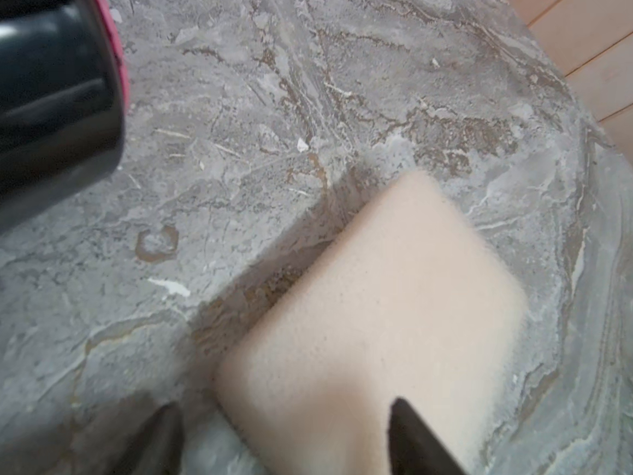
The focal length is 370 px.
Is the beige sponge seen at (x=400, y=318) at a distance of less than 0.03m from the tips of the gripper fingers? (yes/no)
No
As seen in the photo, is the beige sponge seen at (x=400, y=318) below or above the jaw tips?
Above
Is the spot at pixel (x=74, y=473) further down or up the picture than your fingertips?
Down
